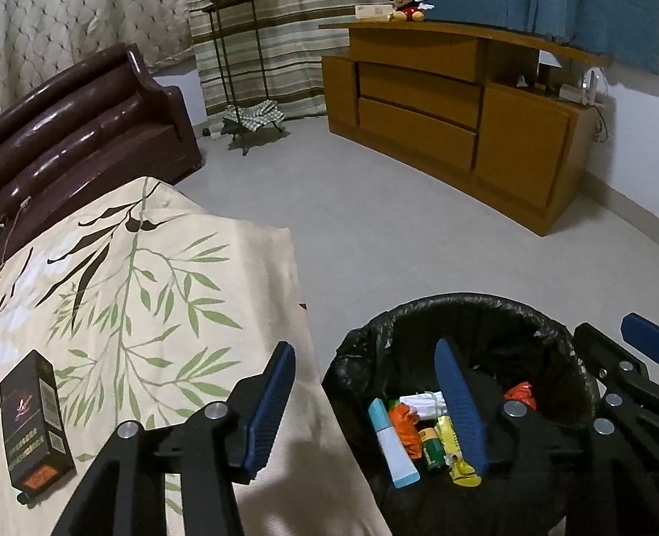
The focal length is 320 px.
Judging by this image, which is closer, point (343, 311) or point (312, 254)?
point (343, 311)

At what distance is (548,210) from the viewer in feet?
2.971

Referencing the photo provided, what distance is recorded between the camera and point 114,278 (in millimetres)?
216

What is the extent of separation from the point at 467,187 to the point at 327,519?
1.300 meters

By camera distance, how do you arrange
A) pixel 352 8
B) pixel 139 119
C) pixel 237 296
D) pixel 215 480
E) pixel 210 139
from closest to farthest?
pixel 215 480 → pixel 237 296 → pixel 352 8 → pixel 139 119 → pixel 210 139

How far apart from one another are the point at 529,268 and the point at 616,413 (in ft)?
3.321

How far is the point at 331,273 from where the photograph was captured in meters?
1.011

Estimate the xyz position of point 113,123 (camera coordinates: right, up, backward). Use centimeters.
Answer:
(-137.1, 87.9, -148.8)

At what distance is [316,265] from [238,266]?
0.845 metres

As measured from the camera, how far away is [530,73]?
0.890 m

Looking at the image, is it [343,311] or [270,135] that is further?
[270,135]

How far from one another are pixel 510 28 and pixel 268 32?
1409 mm

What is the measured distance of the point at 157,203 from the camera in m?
0.348

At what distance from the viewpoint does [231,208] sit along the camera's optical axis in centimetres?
137.3

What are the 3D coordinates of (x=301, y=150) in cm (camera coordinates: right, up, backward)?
(-16.9, 65.4, -169.7)

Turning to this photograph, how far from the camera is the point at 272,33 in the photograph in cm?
159.4

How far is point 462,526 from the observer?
0.554 ft

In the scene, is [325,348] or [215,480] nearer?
[215,480]

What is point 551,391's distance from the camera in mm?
236

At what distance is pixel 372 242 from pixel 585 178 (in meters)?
1.107

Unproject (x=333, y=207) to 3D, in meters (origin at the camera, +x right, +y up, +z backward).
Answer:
(0.015, 0.241, -1.259)

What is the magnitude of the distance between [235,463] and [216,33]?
7.218 ft

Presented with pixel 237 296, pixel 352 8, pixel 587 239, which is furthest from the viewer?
pixel 352 8
